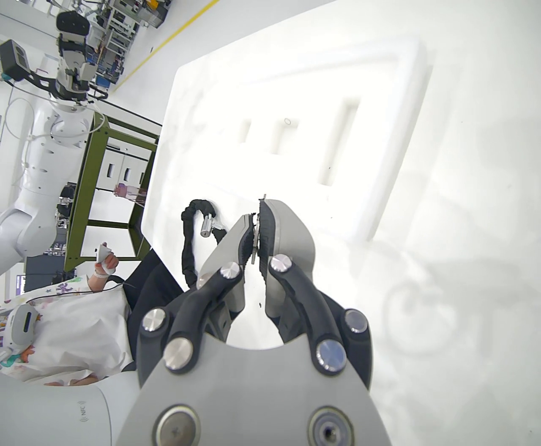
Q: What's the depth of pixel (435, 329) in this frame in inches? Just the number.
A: 6.9
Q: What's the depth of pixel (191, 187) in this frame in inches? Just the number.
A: 20.4
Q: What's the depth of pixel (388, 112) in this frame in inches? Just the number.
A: 7.3
